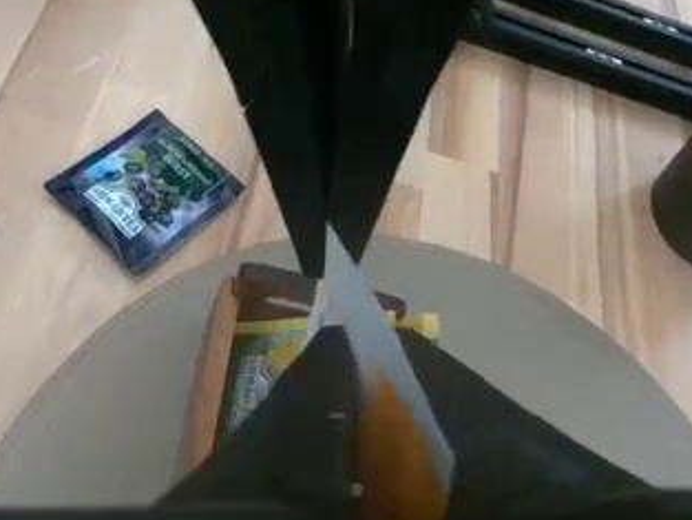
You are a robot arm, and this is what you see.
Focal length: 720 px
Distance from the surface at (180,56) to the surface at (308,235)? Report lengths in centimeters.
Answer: approx. 31.2 centimeters
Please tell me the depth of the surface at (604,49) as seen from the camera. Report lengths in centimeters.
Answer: approx. 50.1 centimeters
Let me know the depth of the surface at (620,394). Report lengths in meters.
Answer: approx. 0.389 meters
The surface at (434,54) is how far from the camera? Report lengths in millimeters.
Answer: approx. 94 millimeters
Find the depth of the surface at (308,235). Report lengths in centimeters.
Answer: approx. 12.0 centimeters
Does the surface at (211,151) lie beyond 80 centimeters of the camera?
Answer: nope
